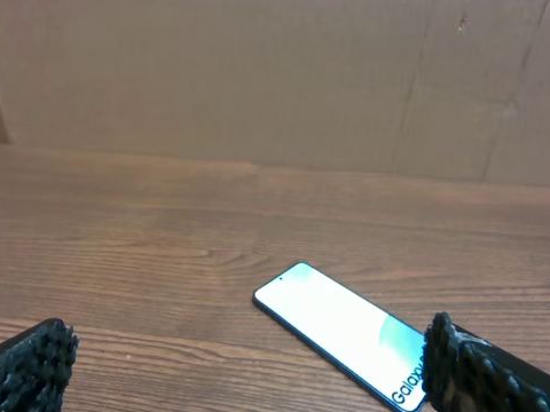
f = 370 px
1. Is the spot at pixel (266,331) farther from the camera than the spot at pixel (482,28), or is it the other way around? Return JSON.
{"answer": "spot at pixel (482,28)"}
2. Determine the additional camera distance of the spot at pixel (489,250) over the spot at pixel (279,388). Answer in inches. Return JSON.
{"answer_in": 7.0}
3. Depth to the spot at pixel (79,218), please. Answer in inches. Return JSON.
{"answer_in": 17.5}
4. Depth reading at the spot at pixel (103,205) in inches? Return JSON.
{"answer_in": 18.8}
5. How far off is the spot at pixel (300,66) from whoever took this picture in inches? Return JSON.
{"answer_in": 21.9}
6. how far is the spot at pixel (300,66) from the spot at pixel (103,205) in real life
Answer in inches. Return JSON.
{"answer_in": 13.5}
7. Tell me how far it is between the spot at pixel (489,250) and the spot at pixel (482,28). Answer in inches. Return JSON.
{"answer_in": 12.0}
